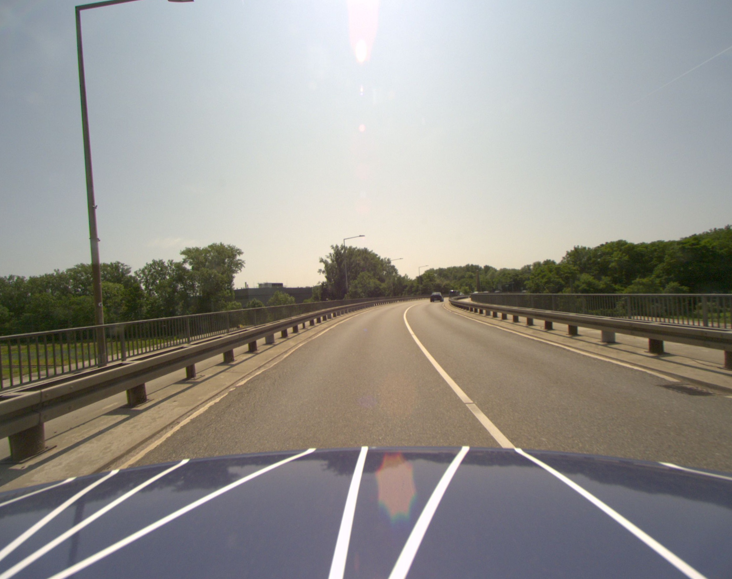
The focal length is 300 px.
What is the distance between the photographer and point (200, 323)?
405 inches

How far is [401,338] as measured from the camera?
36.3ft

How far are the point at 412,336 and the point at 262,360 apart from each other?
5.77 metres

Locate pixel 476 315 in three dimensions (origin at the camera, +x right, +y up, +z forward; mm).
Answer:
(6816, -1598, 18379)

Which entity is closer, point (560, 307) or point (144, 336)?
point (144, 336)

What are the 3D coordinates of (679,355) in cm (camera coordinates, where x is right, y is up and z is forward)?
(676, -141, 642)

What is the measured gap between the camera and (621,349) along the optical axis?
722 cm

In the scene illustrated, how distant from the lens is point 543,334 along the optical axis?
33.6 ft

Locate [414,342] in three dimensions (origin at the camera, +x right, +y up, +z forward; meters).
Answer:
(1.62, -1.77, 9.92)

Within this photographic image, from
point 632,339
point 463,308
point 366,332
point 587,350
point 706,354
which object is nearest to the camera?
point 706,354

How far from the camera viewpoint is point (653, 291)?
78.5m

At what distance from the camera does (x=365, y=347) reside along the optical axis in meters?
9.27

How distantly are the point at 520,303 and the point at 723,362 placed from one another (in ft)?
48.1

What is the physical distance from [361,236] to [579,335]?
95.4 feet

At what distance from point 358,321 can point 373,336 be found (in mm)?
6402

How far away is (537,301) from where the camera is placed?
16.5 metres

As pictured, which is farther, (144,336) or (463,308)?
(463,308)

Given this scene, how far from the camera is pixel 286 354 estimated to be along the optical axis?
8.40 meters

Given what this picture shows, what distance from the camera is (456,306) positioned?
93.6ft

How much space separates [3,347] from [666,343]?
11.6m

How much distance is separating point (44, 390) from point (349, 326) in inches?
434

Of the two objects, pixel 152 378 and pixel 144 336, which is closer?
pixel 152 378

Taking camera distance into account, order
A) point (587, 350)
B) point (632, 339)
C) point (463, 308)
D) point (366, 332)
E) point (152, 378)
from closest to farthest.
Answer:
point (152, 378)
point (632, 339)
point (587, 350)
point (366, 332)
point (463, 308)
